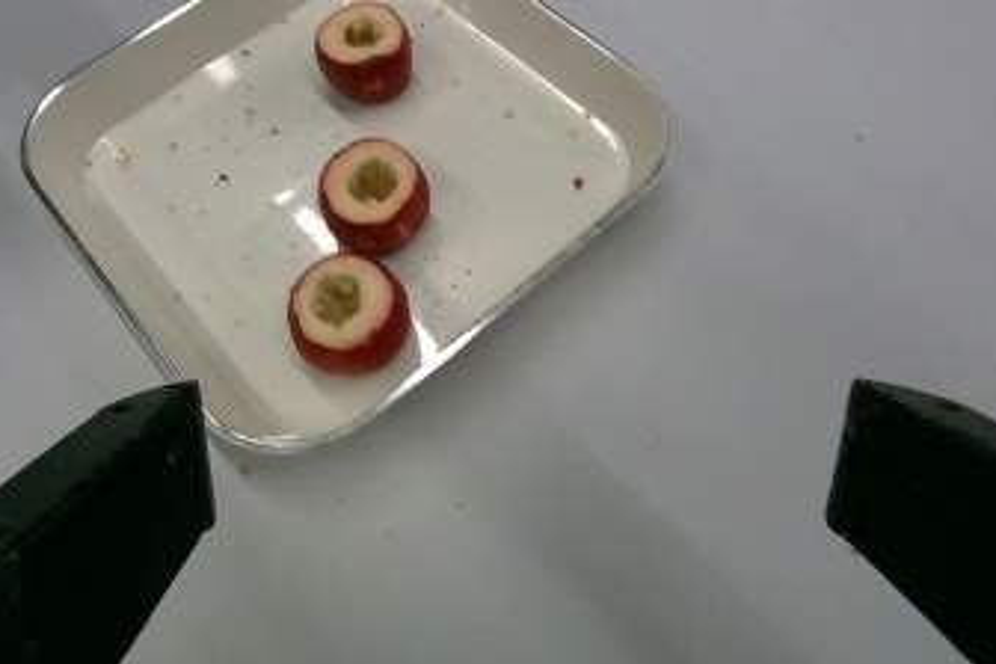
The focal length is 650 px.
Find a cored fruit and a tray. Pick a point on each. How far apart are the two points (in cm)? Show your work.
Cored fruit: at (374, 185), depth: about 17.9 cm
Tray: at (182, 137), depth: about 20.6 cm
Difference in the image plane: about 6.9 cm
Depth difference = 20.6 - 17.9 = 2.7 cm
Straight-line distance = sqrt(difference in the image plane^2 + depth difference^2) = sqrt(6.9^2 + 2.7^2) = 7.4 cm
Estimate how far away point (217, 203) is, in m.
0.20
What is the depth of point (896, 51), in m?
0.20
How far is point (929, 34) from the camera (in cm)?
20.5
